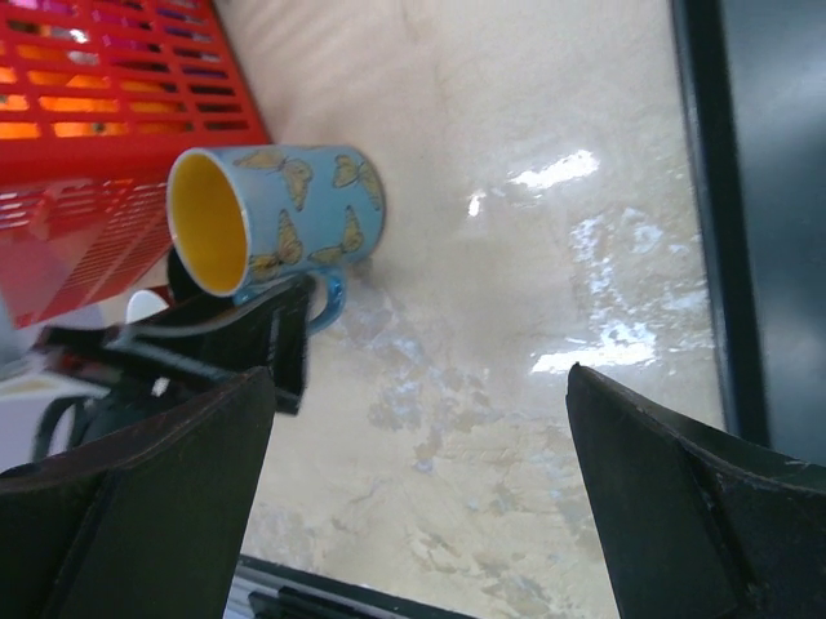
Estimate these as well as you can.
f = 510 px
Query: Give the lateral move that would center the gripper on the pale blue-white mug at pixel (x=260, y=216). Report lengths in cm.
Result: left: 8.7 cm
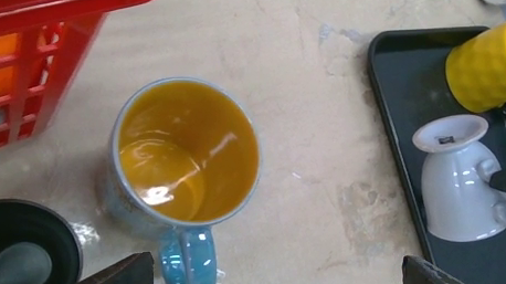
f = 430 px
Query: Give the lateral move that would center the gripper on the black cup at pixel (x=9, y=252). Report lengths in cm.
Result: left: 18.1 cm
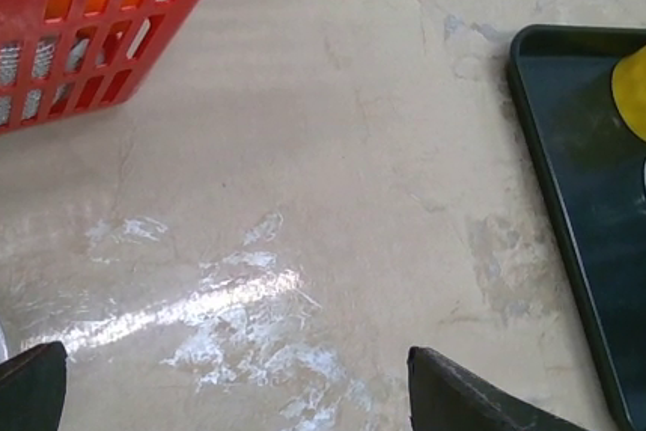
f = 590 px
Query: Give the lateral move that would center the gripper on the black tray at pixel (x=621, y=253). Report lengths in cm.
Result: right: 30.1 cm
